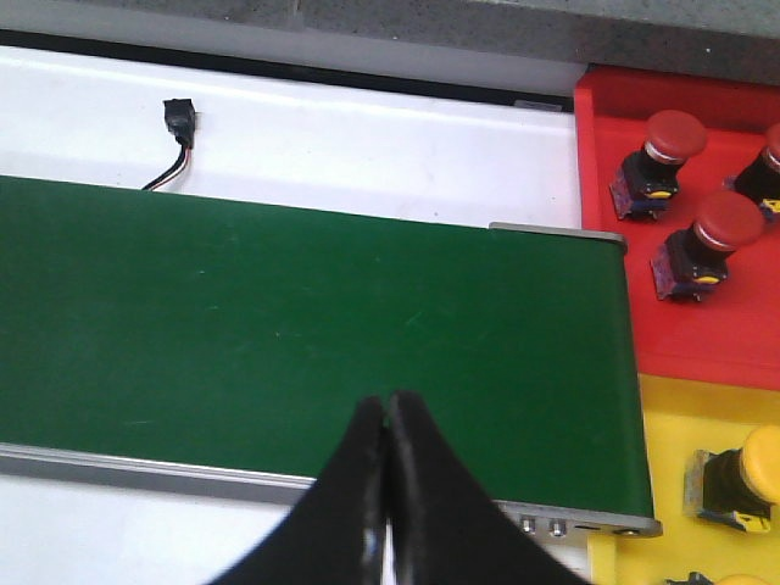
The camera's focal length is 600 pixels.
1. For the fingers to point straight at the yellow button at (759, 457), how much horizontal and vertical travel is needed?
167 millimeters to the right and 103 millimeters down
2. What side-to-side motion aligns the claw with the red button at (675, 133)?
173 millimeters to the right
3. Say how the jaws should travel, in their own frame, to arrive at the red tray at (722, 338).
209 millimeters to the right, 100 millimeters down and 252 millimeters forward
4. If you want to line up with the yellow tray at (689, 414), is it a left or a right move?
Right
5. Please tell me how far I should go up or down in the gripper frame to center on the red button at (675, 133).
24 millimeters up
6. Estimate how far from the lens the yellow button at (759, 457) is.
277 millimeters
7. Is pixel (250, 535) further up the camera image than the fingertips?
No
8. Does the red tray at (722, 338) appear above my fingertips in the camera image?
Yes
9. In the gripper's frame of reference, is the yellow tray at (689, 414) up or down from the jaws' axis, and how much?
130 millimeters down
